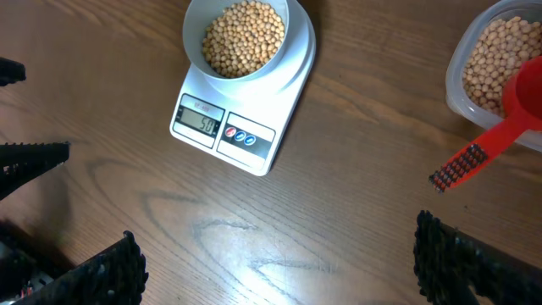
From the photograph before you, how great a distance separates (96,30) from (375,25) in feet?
1.386

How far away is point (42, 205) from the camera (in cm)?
45.5

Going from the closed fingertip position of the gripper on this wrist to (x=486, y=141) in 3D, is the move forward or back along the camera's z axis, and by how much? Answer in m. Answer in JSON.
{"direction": "forward", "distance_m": 0.134}

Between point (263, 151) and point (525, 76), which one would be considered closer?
point (525, 76)

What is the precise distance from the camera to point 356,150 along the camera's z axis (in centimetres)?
33.1

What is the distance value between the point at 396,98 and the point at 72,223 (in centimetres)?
51.2

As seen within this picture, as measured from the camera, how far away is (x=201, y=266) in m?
0.377

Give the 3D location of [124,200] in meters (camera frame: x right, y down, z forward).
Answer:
(-0.217, 0.075, 0.413)

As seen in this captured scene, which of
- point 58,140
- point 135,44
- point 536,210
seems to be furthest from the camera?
point 58,140

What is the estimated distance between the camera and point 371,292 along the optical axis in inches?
12.63

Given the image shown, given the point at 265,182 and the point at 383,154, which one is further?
the point at 265,182

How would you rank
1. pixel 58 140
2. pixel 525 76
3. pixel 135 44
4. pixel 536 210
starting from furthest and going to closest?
pixel 58 140, pixel 135 44, pixel 536 210, pixel 525 76

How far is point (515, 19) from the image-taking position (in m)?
0.246

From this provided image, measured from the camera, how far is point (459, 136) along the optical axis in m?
0.304

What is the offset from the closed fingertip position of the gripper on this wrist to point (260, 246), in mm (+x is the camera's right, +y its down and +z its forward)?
(-10, 89, 262)

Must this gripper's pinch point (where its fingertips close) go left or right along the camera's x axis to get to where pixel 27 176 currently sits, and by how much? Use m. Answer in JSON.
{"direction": "left", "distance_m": 0.167}

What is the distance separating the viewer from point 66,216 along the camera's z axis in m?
0.442

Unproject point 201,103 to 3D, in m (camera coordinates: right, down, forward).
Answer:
(-0.088, -0.062, 0.362)

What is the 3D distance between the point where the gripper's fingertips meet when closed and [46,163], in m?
0.184

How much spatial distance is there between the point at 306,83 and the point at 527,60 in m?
0.212

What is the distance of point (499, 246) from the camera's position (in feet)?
0.952

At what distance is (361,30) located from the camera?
13.19 inches

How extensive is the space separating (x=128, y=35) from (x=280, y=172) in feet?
1.047

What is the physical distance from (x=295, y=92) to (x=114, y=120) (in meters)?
0.287

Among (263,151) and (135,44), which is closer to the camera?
(263,151)

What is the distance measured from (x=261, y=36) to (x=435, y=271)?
293mm

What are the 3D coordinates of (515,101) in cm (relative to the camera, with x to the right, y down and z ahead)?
(20.7, -4.1, 22.8)
